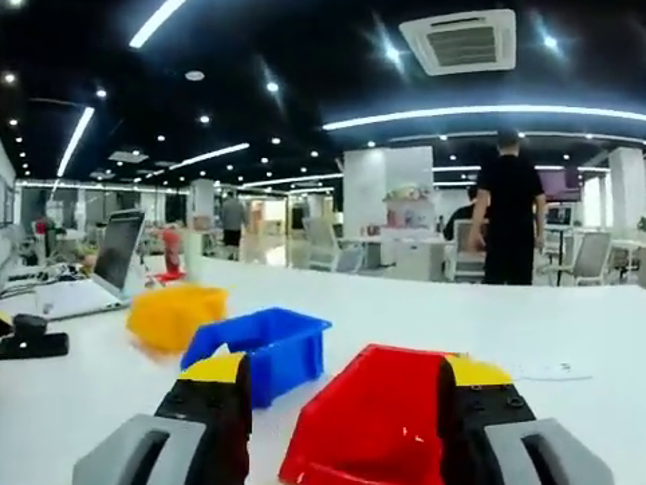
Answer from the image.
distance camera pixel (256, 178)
Approximately 493.1 cm.
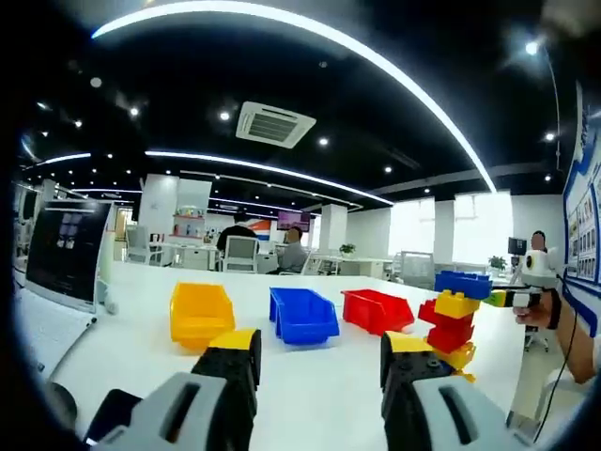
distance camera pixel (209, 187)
Approximately 369.9 cm.
